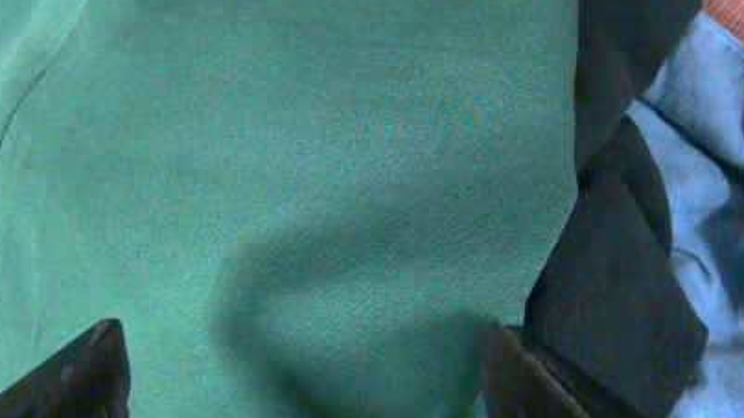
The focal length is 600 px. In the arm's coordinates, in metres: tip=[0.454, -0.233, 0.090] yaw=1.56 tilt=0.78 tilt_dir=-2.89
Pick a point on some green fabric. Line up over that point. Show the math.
Green fabric: pixel (212, 140)
Where the gripper would land: (370, 342)
Error right in the image ≈ -0.043 m
Error up in the image ≈ 0.052 m
Image right, in the arm's axes = (cos(yaw), sin(yaw)) = (cos(1.56), sin(1.56)) = (0.011, 1.000)
Image up, in the arm's axes = (-sin(yaw), cos(yaw)) = (-1.000, 0.011)
Move = error right · image right + error up · image up = -0.043 · (0.011, 1.000) + 0.052 · (-1.000, 0.011) = (-0.052, -0.042) m
Target = tip + move = (0.454, -0.233) + (-0.052, -0.042) = (0.402, -0.275) m
Length of the move = √((-0.052)² + (-0.042)²) = 0.067 m
Lined up before moving (within 0.02 m)? 0.067 ≥ 0.02, so no
